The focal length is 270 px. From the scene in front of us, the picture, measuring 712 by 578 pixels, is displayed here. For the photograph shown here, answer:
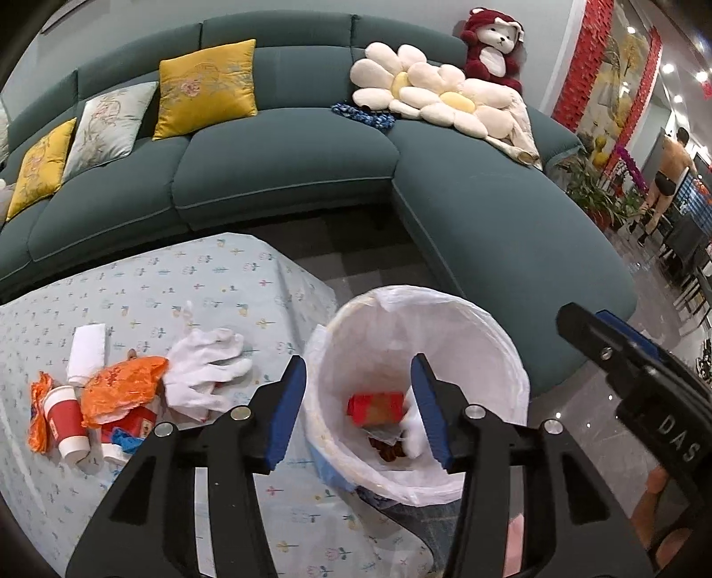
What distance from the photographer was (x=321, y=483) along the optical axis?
8.30 inches

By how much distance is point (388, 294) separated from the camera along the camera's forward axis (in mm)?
325

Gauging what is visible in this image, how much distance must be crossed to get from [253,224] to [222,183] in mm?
392

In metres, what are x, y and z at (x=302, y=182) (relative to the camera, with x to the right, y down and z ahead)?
(-0.155, -0.302, 0.734)

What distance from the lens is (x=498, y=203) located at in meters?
0.626

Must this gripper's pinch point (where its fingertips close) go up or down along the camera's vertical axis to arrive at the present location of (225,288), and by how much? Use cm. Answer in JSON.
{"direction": "up", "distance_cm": 3.4}

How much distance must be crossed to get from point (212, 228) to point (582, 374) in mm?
1529

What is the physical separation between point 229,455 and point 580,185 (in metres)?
1.821

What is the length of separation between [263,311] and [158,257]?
0.711 feet

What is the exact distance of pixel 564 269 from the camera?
0.525m

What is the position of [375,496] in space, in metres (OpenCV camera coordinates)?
(0.032, 0.365, 0.379)

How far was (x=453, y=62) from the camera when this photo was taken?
3.496 ft

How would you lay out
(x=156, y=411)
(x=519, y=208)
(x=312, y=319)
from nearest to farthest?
(x=156, y=411)
(x=312, y=319)
(x=519, y=208)

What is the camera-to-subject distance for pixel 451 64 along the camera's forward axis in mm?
1076

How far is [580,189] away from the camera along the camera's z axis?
1111mm

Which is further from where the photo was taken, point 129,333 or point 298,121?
point 298,121

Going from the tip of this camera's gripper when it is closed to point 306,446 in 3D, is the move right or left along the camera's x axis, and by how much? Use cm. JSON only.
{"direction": "left", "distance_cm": 4.9}

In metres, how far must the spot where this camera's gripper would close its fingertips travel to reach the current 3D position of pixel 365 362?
0.306

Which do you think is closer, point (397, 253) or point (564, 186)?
point (397, 253)

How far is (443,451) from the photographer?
0.228 feet

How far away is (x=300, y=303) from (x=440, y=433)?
36.1 centimetres

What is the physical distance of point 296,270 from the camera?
0.443m

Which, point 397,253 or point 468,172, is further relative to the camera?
point 397,253

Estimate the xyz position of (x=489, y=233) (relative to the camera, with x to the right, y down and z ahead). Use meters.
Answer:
(0.297, -0.123, 0.557)

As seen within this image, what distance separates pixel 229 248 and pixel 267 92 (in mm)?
925

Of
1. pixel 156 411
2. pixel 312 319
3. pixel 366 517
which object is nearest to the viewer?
pixel 156 411

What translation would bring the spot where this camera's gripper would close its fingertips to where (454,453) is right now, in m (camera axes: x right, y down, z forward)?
(0.028, 0.013, -0.066)
